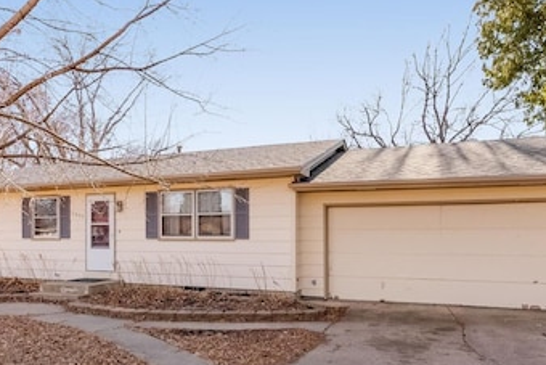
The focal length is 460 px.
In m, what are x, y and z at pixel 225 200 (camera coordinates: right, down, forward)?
(-1.02, 0.42, 10.03)

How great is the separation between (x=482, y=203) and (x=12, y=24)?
815 centimetres

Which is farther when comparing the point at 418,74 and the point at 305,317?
the point at 418,74

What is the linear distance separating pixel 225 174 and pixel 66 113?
4.70m

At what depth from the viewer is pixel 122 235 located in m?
10.9

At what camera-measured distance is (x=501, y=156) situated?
953 centimetres

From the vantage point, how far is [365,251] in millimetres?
9535

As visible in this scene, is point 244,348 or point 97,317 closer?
point 244,348

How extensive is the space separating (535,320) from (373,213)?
351 centimetres

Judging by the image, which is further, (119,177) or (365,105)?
(365,105)

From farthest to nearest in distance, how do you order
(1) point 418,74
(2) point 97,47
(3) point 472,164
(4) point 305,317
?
(1) point 418,74
(3) point 472,164
(4) point 305,317
(2) point 97,47

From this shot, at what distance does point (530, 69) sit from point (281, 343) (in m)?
6.13

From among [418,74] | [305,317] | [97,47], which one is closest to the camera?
[97,47]

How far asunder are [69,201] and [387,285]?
7940 millimetres

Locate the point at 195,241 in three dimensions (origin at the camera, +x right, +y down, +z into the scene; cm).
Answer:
(-172, 135, 1016)

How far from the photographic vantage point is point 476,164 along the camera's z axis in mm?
9018

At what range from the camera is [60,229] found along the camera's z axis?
1164cm

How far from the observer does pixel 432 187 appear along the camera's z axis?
898 cm

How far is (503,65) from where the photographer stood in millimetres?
8076

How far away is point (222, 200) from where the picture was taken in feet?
33.0

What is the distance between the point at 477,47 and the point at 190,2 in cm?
636

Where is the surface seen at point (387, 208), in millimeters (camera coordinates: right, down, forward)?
(2357, 567, 9514)

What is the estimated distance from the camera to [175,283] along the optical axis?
10200 mm
